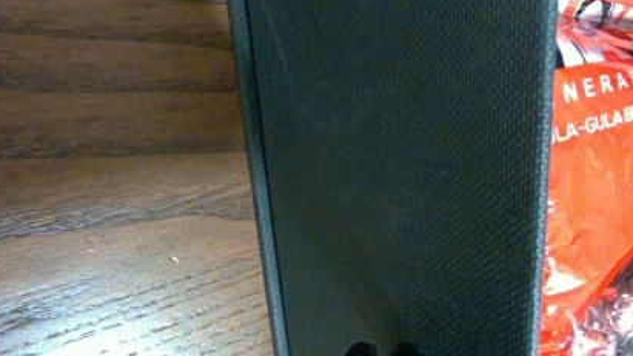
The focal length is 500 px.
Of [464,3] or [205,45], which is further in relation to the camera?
[205,45]

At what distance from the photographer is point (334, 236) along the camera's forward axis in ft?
0.360

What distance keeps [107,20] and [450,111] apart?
0.240 feet

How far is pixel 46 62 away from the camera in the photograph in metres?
0.103

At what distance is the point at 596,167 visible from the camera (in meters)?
0.093

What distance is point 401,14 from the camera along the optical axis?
0.079 metres

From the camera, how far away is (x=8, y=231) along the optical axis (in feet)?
0.345

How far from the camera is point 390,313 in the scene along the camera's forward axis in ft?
0.320

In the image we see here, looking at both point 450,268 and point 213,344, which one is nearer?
point 450,268

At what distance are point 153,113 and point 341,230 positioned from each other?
0.159 ft

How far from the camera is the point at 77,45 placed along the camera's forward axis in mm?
105

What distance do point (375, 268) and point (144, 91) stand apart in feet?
0.204

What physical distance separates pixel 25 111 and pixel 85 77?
13 mm

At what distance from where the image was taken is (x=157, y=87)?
0.374ft

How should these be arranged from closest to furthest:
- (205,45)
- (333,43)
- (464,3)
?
(464,3) → (333,43) → (205,45)

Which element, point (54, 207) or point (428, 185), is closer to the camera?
point (428, 185)

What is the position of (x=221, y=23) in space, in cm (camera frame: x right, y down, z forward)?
(-2.1, -3.5, 11.9)

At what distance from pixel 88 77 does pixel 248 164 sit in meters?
0.040

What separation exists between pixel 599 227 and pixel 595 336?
0.86 inches

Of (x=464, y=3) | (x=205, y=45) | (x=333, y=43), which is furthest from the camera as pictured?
(x=205, y=45)

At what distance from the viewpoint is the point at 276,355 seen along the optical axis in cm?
14.5

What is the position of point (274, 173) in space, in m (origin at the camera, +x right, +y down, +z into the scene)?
(-0.010, -0.001, 0.127)

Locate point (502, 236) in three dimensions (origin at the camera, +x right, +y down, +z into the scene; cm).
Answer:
(2.7, 0.9, 7.1)
